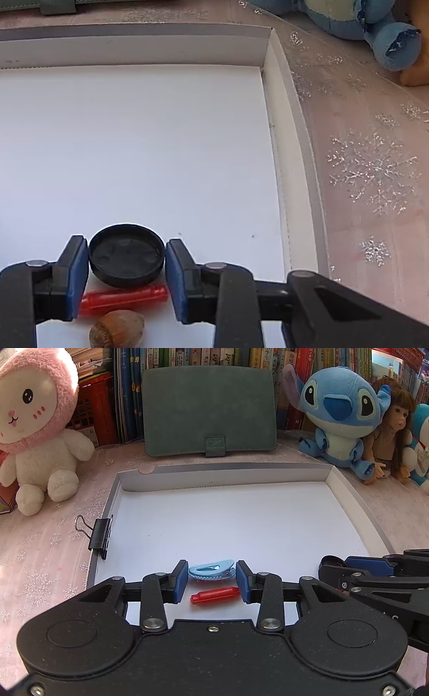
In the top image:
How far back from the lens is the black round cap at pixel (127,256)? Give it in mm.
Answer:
~169 millimeters.
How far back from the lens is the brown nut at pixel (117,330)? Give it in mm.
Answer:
~146 millimeters.
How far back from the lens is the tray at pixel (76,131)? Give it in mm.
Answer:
~222 millimeters.
